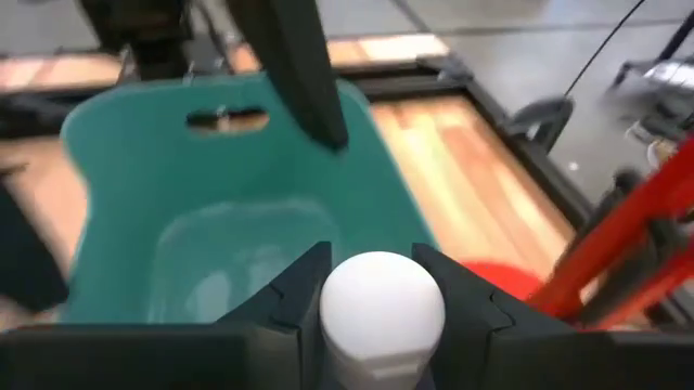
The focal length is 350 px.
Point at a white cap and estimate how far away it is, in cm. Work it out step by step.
Position in the image: (382, 299)
Edge pixels: (321, 321), (444, 321)
Span in the image = 444 - 321 = 123 px
True span: about 2.6 cm
Depth = focal length * true span / span in the image = 350 * 2.6 / 123 = 7.4 cm
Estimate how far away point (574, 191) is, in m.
0.342
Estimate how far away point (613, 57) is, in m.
2.500
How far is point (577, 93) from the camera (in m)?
2.145
